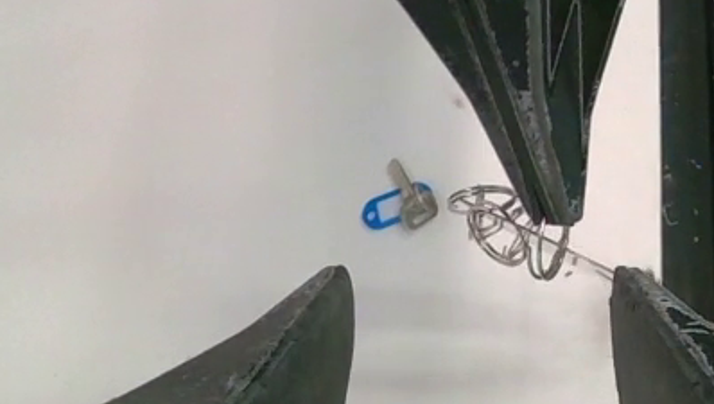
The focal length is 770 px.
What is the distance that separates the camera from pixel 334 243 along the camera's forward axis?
1.691ft

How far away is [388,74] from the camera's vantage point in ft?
1.77

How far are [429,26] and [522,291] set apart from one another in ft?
1.00

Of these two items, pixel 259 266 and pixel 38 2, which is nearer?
pixel 259 266

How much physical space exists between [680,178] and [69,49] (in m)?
0.51

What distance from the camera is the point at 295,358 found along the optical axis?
10.6cm

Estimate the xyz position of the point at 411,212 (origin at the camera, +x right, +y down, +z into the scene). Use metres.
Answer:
(0.036, 0.007, 0.494)

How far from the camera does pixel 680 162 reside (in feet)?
1.43

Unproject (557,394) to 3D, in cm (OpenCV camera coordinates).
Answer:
(11.3, 10.8, 42.2)

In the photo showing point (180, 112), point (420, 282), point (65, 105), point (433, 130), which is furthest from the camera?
point (65, 105)

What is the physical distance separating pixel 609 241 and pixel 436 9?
12.06 inches

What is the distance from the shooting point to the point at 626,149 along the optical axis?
44.9 cm

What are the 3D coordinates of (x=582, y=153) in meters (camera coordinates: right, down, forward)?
(0.059, -0.013, 0.194)

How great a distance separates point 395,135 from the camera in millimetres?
522

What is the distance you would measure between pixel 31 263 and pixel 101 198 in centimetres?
7.1

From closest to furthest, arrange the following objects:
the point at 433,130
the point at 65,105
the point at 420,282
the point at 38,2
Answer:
the point at 420,282 < the point at 433,130 < the point at 65,105 < the point at 38,2

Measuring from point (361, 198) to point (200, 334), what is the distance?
0.464 ft

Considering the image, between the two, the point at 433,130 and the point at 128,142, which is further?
the point at 128,142

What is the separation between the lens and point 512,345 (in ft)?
1.45

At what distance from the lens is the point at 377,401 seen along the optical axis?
18.42 inches

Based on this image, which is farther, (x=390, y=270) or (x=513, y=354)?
(x=390, y=270)

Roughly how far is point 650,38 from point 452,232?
176 mm

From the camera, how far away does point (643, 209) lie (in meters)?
0.43
